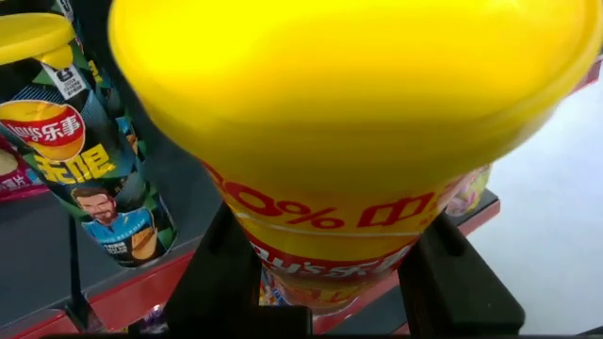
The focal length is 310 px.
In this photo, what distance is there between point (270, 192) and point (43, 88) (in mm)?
181

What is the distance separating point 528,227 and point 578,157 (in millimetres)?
699

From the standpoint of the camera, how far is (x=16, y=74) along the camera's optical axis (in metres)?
0.150

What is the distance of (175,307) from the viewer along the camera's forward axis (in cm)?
6.8

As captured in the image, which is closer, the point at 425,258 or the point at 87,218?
the point at 425,258

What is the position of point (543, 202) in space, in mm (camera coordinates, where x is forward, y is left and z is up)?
(1577, -1239, -128)

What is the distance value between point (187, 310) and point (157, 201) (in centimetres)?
21.8

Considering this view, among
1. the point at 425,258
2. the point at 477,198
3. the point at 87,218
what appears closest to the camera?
the point at 425,258

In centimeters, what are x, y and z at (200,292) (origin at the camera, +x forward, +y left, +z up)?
(7.1, 2.4, -2.7)

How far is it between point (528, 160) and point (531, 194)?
26.5cm

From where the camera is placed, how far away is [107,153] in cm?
19.8

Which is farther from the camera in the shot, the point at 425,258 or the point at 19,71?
the point at 19,71

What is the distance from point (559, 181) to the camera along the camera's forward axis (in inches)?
65.91

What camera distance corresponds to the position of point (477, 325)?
0.064 metres

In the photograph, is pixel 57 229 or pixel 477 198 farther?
pixel 477 198

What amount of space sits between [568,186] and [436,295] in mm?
2117

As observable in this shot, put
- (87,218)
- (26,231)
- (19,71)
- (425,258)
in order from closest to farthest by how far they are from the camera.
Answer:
(425,258)
(19,71)
(87,218)
(26,231)

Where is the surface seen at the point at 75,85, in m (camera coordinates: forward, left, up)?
(0.168, 0.128, 0.052)

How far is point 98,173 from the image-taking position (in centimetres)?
20.0

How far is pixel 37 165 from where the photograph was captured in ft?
0.610

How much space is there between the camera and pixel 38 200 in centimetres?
34.7

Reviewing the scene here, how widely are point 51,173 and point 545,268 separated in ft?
5.771

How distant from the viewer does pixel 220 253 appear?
0.080m
